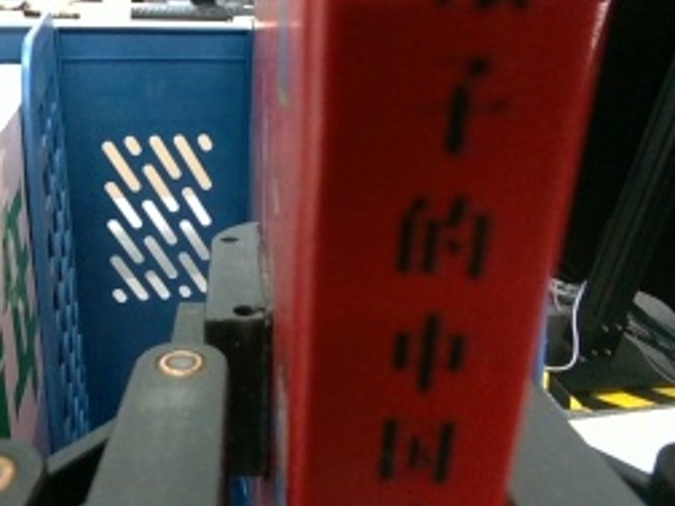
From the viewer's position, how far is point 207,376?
70mm

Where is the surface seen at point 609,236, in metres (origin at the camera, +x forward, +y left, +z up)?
(1.471, -0.628, 0.040)

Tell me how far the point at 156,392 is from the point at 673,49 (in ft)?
4.78

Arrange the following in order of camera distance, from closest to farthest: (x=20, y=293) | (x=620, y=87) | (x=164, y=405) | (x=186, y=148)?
(x=164, y=405)
(x=20, y=293)
(x=186, y=148)
(x=620, y=87)

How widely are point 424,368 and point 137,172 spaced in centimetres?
23.3

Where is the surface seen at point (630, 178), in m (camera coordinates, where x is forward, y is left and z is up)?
(1.406, -0.647, 0.170)

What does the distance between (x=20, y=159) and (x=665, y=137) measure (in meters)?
1.43

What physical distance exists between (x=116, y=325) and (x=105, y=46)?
13.8 centimetres

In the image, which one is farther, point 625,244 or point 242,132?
point 625,244

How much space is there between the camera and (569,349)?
1555 mm

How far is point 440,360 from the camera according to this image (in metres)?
0.04

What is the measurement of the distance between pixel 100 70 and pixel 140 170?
47 millimetres

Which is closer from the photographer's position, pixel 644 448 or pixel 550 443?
pixel 550 443

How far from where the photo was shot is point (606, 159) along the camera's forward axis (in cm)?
143.2

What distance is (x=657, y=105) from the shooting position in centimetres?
132.6

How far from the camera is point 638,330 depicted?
1560mm

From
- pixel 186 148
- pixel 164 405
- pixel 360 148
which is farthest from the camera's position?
pixel 186 148

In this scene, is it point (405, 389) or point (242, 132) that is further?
point (242, 132)

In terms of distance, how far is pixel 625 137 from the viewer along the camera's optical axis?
4.564 ft

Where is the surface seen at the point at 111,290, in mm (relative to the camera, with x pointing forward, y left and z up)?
(275, 112, -19)

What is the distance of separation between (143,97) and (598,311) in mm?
1472

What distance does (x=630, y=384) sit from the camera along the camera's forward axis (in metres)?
1.48

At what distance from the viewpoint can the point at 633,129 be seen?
4.512 feet
